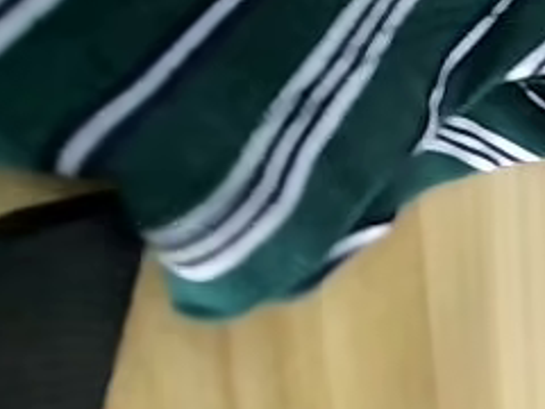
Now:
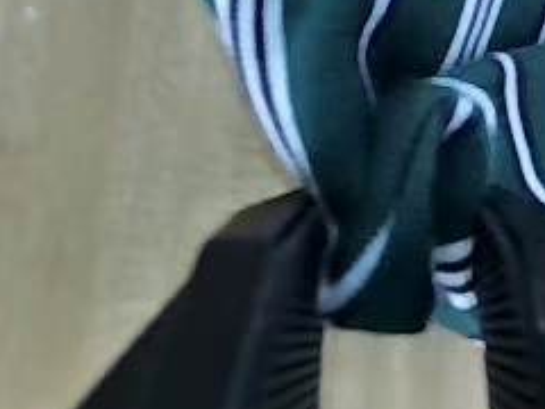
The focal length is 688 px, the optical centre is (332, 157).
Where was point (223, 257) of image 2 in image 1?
on the gripper
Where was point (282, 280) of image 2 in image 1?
on the gripper
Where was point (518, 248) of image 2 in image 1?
on the gripper
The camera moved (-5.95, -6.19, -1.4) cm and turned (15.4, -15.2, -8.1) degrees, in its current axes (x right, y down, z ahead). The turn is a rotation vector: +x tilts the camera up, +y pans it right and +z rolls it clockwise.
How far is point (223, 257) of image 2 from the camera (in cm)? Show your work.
Same point in image 1: it moves with the camera, so can't triangulate
Depth ≈ 7.3 cm
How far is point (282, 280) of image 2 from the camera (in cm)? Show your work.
Same point in image 1: it moves with the camera, so can't triangulate
Depth ≈ 7.2 cm
